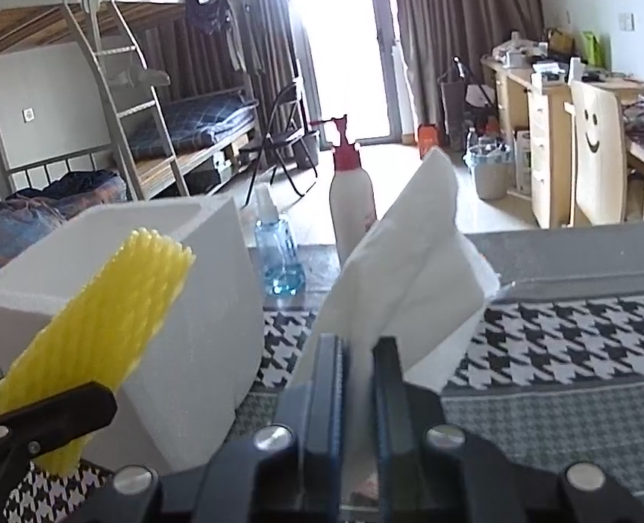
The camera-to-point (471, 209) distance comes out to 246 centimeters.
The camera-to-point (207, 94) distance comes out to 385 centimeters.
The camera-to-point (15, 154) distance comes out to 231 centimeters.
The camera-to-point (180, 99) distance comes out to 387 centimeters.
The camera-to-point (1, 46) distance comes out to 191 centimeters.
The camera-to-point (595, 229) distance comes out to 52 centimeters.
